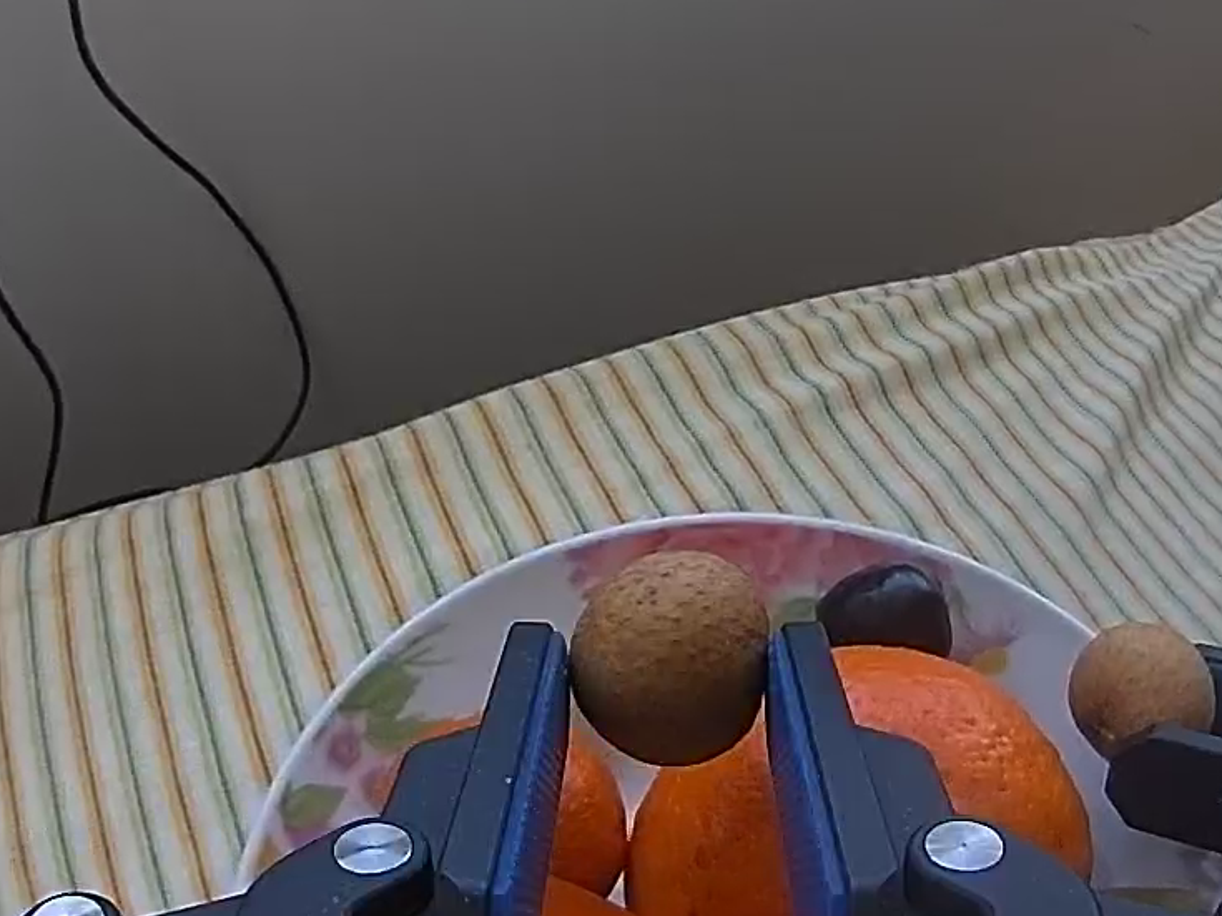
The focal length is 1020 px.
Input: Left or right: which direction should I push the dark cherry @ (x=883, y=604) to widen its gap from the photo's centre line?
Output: right
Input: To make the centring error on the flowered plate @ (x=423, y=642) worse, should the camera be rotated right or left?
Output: right
